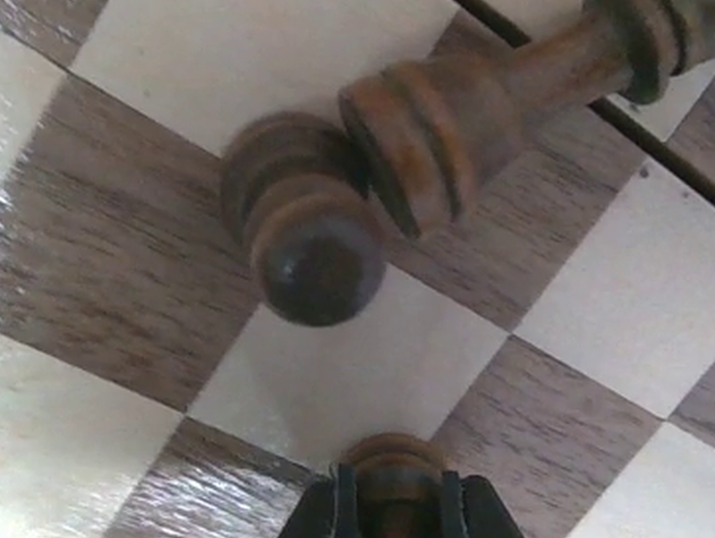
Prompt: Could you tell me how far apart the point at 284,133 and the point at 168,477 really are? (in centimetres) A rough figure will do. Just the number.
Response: 5

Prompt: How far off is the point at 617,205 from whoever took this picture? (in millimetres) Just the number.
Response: 96

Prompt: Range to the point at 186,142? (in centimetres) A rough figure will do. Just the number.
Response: 8

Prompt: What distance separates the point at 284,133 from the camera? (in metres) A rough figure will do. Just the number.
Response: 0.08

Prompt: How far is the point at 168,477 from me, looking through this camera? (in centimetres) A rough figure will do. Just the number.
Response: 10

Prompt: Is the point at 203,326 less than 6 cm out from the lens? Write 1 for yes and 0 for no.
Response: 0

